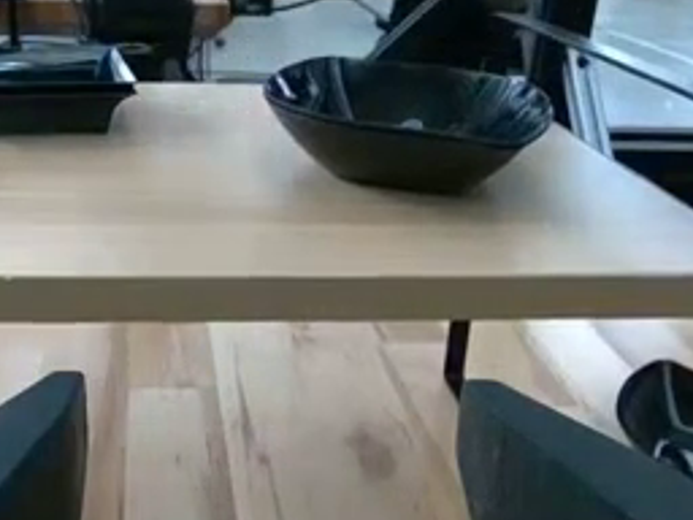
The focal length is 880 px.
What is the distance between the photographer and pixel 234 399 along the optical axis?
1.415 ft

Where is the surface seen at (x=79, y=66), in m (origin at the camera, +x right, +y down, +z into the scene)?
(-0.095, -0.069, 0.303)

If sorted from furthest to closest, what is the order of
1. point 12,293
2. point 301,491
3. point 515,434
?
1. point 301,491
2. point 12,293
3. point 515,434

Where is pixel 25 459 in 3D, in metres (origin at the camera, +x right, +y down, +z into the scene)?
(-0.029, 0.018, 0.075)

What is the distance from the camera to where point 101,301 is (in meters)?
0.21

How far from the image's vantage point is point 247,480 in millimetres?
379

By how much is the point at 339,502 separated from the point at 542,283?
0.592ft

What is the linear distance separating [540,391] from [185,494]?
184mm

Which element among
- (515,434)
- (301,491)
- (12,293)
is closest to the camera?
(515,434)

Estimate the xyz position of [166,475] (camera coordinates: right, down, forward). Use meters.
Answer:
(-0.080, 0.095, 0.377)

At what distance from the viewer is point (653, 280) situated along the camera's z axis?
24.0 centimetres

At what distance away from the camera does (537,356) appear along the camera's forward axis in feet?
1.56

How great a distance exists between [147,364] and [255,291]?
0.26m

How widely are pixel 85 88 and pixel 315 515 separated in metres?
0.20

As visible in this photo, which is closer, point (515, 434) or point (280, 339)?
point (515, 434)

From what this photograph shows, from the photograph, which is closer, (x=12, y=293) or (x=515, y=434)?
(x=515, y=434)

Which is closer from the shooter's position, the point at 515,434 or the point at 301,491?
the point at 515,434

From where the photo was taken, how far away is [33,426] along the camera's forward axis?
8.3 cm

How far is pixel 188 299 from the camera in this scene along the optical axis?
211 mm

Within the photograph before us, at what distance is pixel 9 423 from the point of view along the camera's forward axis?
0.08m

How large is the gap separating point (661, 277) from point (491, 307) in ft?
0.15

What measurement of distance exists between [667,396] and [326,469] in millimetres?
153

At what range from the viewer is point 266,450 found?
0.40 meters
